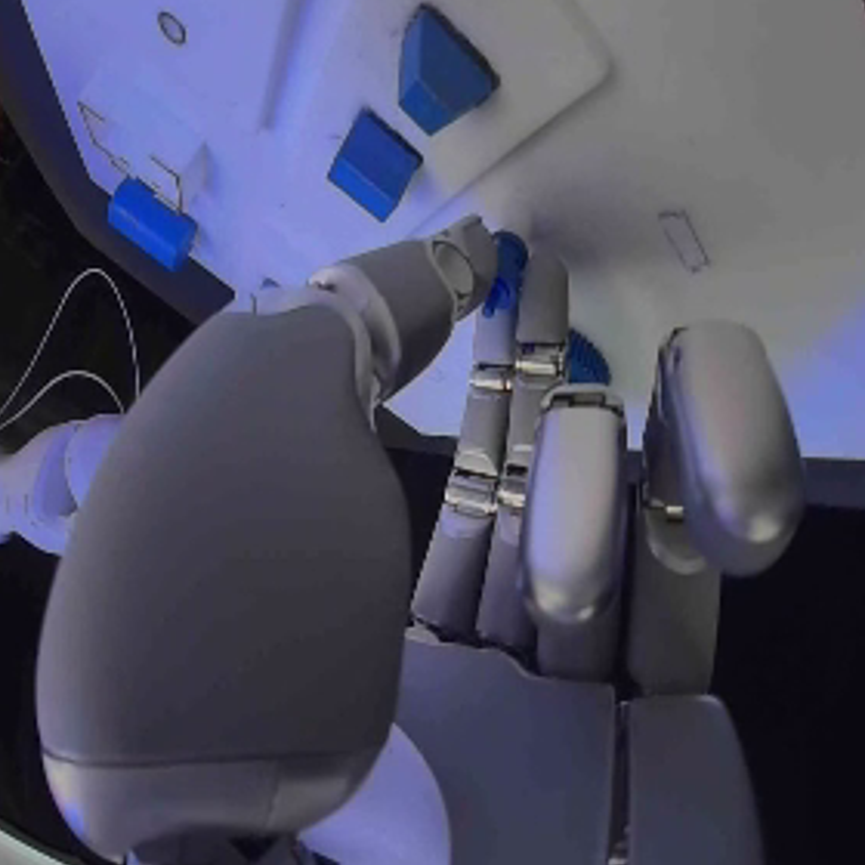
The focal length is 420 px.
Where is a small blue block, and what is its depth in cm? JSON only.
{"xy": [372, 165], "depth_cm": 11.0}
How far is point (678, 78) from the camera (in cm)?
6.7
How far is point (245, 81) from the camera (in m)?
0.122
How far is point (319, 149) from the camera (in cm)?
13.6
